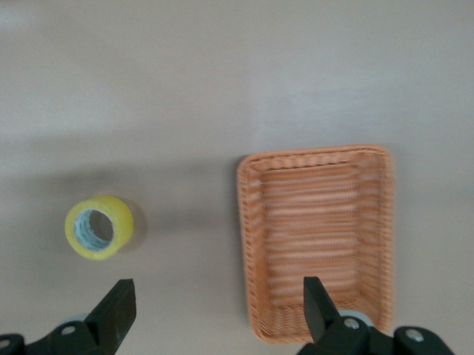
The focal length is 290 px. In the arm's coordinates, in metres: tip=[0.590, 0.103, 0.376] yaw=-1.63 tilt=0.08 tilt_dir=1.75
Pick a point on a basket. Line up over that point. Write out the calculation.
Basket: at (315, 206)
Spot straight below the gripper: (245, 189)
Error right in the image ≈ 0.125 m
Error up in the image ≈ -0.042 m
Image right, in the arm's axes = (cos(yaw), sin(yaw)) = (cos(-1.63), sin(-1.63)) = (-0.059, -0.998)
Image up, in the arm's axes = (-sin(yaw), cos(yaw)) = (0.998, -0.059)
Move = error right × image right + error up × image up = 0.125 × (-0.059, -0.998) + (-0.042) × (0.998, -0.059) = (-0.049, -0.122) m
New position = tip + move = (0.590, 0.103) + (-0.049, -0.122) = (0.541, -0.019) m
Distance to move = √((-0.049)² + (-0.122)²) = 0.131 m
Lined up before the move (within 0.02 m)? 0.131 ≥ 0.02, so no
